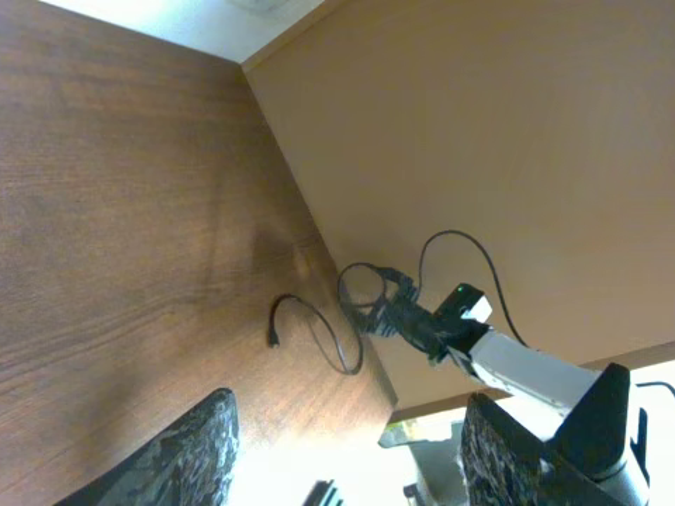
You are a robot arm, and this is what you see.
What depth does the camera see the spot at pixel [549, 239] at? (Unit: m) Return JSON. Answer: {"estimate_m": 0.807}
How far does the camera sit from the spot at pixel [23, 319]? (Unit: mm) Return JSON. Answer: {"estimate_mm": 421}
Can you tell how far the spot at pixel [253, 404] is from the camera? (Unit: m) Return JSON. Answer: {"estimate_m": 0.621}
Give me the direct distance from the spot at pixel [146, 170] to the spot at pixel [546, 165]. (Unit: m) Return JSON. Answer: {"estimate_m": 0.647}
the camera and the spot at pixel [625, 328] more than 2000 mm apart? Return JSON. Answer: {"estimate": false}
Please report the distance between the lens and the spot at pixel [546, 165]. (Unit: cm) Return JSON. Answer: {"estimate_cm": 78.8}
